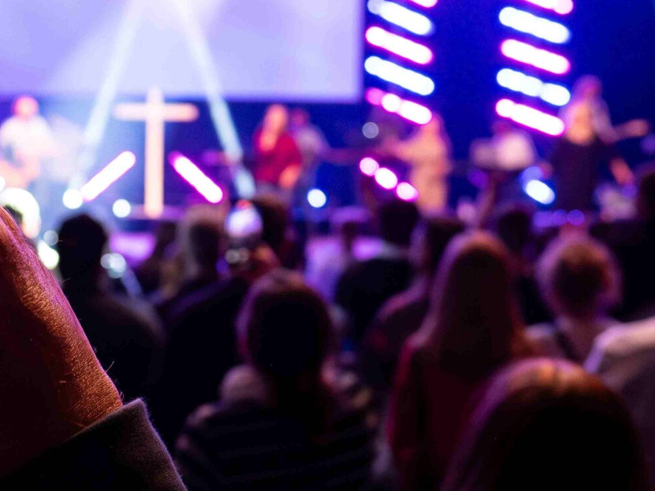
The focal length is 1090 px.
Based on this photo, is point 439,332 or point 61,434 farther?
point 439,332

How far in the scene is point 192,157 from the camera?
10.9 m

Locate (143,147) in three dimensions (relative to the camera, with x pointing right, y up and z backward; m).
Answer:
(-1.84, 0.99, -10.83)

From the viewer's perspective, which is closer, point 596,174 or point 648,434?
point 648,434

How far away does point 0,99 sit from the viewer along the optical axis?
35.1 ft

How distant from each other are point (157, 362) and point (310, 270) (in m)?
4.77

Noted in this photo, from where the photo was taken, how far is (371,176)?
10145 millimetres

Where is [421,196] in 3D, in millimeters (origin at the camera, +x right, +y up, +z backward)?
(831, 448, -10361)

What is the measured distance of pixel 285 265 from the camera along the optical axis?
401 cm

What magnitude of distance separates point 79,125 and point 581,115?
474 cm

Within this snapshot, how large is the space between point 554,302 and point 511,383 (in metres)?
1.53

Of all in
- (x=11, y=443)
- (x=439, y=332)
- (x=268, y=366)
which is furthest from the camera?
(x=439, y=332)

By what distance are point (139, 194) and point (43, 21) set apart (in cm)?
198

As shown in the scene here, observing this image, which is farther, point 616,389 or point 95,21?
point 95,21

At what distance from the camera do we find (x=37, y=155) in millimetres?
9595

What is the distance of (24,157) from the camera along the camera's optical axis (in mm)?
9520

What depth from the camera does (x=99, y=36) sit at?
10.8 m

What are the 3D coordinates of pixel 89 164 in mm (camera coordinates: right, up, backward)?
(-2369, 816, -10717)

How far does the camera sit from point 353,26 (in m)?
11.2

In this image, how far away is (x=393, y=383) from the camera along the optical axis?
2801mm

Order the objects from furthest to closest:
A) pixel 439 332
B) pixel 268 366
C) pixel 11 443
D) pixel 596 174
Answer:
pixel 596 174 → pixel 439 332 → pixel 268 366 → pixel 11 443

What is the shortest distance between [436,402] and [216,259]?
3.65ft

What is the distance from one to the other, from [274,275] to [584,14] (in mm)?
10338
